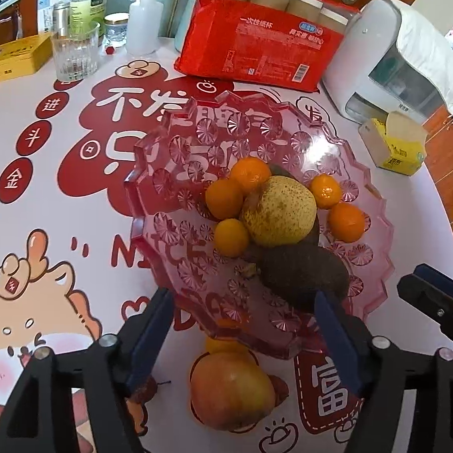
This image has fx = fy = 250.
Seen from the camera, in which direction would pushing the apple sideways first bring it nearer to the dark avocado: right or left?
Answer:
right
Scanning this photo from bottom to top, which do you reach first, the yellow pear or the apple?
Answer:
the apple
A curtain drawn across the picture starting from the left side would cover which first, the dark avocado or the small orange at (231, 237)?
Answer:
the small orange
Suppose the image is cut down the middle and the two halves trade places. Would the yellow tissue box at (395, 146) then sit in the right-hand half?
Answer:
no
